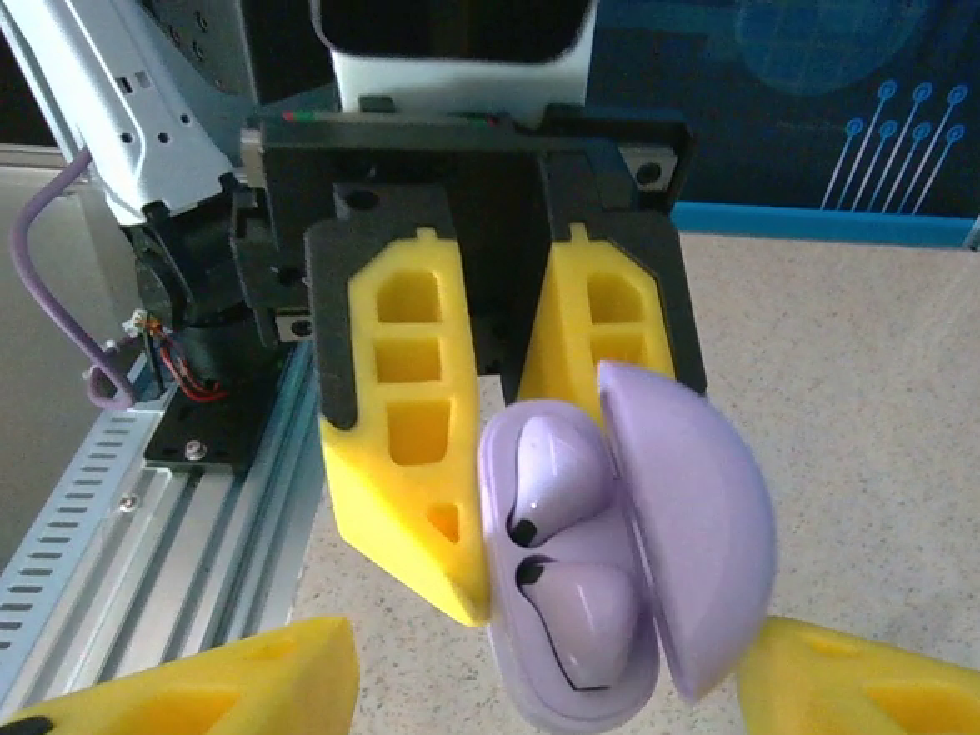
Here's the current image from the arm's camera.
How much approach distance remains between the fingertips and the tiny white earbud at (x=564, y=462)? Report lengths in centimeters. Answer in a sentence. To be level with the tiny white earbud at (x=564, y=462), the gripper must still advance 1.2 cm.
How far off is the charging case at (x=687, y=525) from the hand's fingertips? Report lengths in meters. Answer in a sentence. Distance from the claw tips to the charging case at (x=687, y=525) is estimated at 0.027 m.
